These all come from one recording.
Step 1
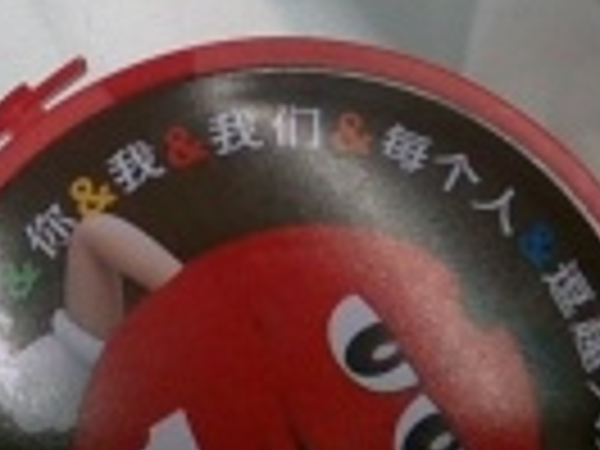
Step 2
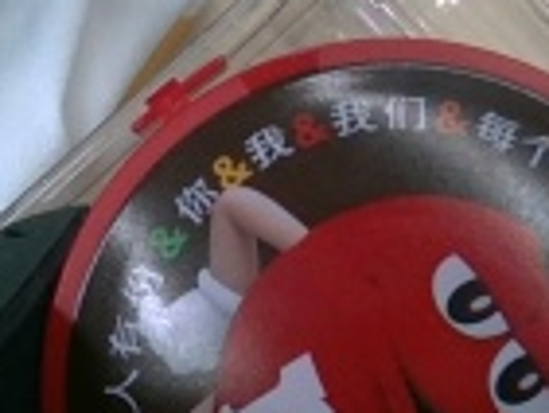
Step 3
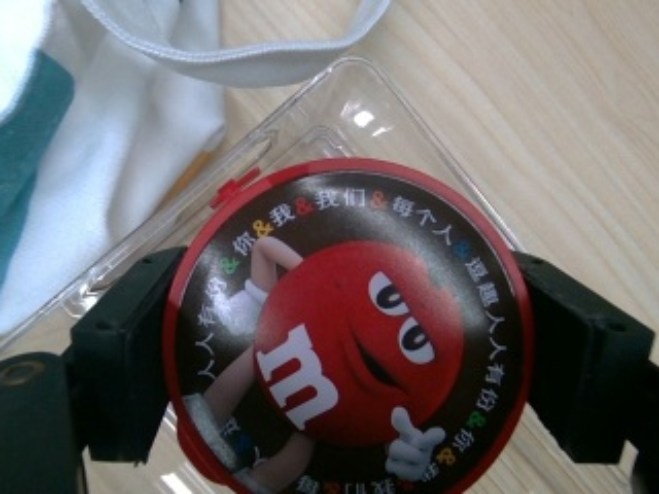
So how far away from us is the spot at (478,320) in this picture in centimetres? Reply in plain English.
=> Seen from the camera, the spot at (478,320) lies at a depth of 7.8 cm.
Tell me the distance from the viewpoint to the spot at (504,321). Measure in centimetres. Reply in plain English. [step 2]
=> Measured from the camera, the spot at (504,321) is 7.5 cm away.
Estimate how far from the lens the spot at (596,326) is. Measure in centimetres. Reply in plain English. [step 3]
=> The depth at the spot at (596,326) is 7.0 cm.
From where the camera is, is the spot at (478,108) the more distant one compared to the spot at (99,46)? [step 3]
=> yes
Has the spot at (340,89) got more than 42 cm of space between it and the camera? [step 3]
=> no
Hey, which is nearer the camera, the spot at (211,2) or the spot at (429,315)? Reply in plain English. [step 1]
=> Comparing the spot at (211,2) and the spot at (429,315), the smaller distance from the camera belongs to the spot at (429,315).
